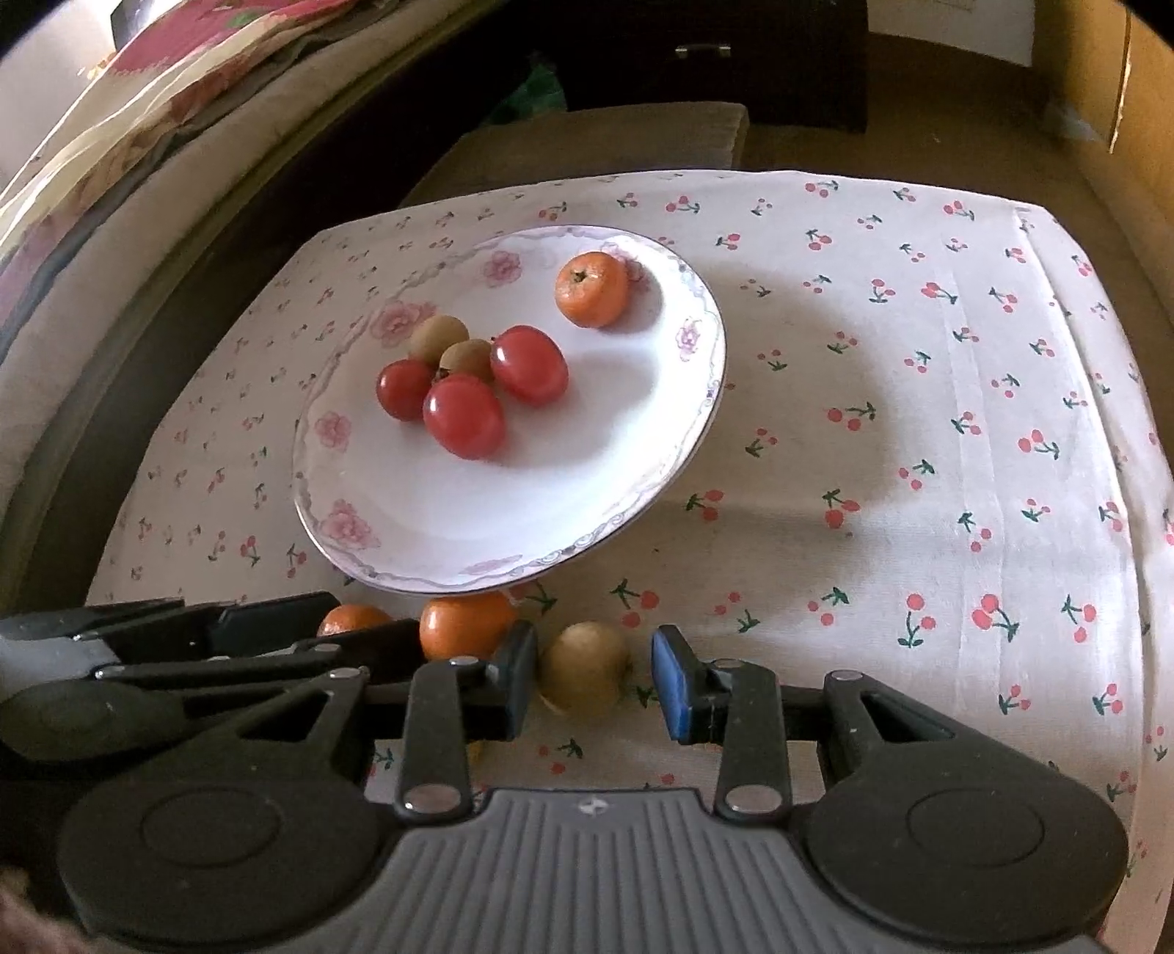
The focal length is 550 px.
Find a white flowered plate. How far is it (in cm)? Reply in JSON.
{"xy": [405, 514], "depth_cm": 21.4}
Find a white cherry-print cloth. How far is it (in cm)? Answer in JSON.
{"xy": [927, 492], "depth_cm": 16.9}
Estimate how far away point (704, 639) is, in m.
0.17
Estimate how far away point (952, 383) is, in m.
0.18
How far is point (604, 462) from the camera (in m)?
0.20
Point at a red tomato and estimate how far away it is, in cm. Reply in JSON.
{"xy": [527, 362], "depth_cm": 20.7}
